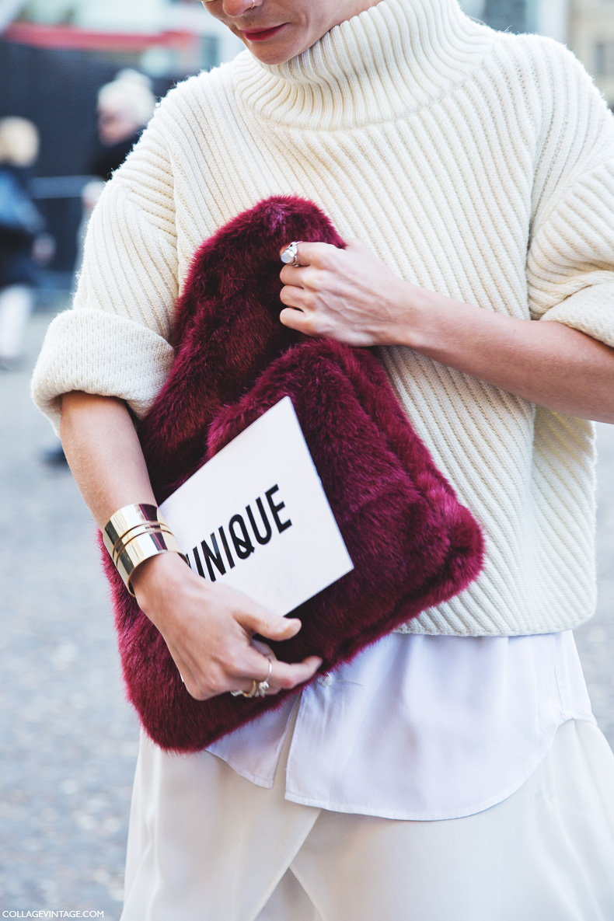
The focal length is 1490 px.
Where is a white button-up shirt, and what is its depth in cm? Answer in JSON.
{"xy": [419, 725], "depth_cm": 139.0}
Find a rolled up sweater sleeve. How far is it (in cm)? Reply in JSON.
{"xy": [118, 294], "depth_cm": 145.8}
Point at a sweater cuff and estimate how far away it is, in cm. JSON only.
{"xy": [99, 361], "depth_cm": 142.3}
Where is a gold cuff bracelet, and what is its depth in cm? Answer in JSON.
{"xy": [137, 538], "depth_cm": 137.4}
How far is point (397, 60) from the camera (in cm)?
141.7
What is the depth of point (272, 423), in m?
1.332
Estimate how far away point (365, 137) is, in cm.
141.7
